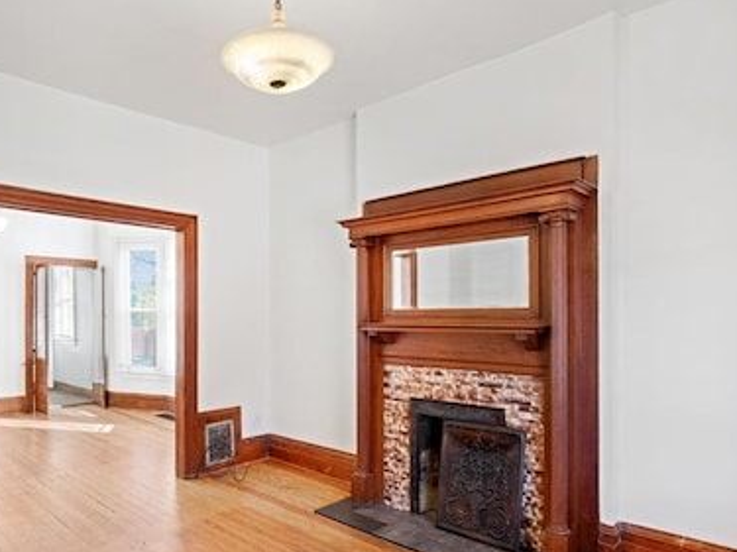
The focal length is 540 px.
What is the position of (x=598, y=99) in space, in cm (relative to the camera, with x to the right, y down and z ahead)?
(123, -96, 332)

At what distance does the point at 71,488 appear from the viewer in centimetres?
387

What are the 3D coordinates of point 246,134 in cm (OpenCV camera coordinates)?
(-113, -126, 489)

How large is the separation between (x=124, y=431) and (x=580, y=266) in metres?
5.11

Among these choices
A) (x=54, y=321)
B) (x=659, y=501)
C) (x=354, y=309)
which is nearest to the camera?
(x=659, y=501)

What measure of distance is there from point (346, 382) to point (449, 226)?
1617 millimetres

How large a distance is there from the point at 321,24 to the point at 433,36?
2.22 ft

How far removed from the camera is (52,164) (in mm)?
3636

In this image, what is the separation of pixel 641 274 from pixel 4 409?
7.48 meters

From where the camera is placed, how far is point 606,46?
10.9ft

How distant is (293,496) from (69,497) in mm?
1685

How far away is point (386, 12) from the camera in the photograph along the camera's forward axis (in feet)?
10.2

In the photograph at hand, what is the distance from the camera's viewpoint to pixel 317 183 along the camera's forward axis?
4.88 m

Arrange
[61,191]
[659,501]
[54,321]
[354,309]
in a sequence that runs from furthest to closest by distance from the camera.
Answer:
[54,321], [354,309], [61,191], [659,501]

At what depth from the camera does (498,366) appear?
3.47m

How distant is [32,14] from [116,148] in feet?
4.33

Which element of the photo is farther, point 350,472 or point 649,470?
point 350,472

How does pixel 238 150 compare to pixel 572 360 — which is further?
pixel 238 150

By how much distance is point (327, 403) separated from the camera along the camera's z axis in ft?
15.3

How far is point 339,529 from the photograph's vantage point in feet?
11.2

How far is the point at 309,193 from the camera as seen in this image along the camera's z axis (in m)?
4.93

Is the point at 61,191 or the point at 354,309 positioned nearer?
the point at 61,191

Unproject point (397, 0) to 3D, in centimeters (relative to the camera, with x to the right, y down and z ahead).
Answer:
(12, -142, 301)
